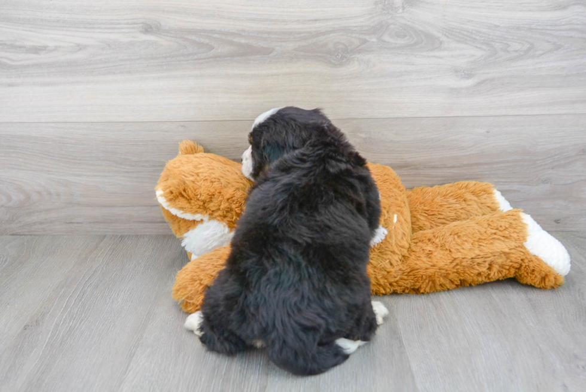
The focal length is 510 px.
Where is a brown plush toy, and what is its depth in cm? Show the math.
Location: (400, 248)
Opposite edges: (161, 209), (568, 254)
Size in pixels = √((568 - 161)² + (254 - 209)²) = 409 px
Real size ≈ 53.0 cm
Depth = focal length · real size / size in pixels = 510 · 53.0 / 409 = 66.1 cm
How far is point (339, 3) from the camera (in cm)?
68.5
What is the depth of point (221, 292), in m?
0.54
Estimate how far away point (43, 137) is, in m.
0.76
